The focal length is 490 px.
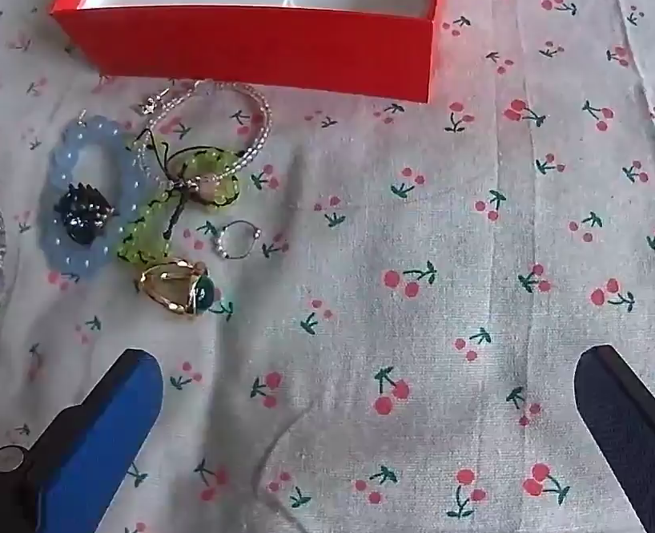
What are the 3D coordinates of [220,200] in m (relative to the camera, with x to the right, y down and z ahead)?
(-0.045, -0.027, 0.202)

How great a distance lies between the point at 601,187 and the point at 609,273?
1.54 inches

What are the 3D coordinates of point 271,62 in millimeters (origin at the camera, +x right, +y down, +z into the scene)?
(-26, -87, 199)

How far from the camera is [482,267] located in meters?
0.186

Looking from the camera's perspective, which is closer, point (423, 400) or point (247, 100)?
point (423, 400)

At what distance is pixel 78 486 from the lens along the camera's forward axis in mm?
72

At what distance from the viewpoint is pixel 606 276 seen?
180mm

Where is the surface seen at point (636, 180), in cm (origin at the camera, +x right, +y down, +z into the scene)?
(13.9, -3.6, 18.8)

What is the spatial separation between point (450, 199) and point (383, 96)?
5.6 centimetres

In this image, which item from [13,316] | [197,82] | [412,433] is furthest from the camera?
[197,82]

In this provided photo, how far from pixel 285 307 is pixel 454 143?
0.324 ft

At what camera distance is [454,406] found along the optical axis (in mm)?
175

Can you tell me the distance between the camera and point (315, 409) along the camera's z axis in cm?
17.9

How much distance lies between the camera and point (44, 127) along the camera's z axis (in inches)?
8.67

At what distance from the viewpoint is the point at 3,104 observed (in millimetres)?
223

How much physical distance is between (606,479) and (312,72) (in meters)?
0.209

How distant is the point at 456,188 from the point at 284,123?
0.263 ft

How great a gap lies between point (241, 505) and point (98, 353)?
85mm

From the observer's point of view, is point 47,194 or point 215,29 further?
point 47,194

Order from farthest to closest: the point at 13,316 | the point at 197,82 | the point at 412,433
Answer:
the point at 197,82 > the point at 13,316 > the point at 412,433

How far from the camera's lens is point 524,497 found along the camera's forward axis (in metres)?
0.159

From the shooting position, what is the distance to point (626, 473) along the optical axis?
7.7cm

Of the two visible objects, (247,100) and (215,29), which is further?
(247,100)
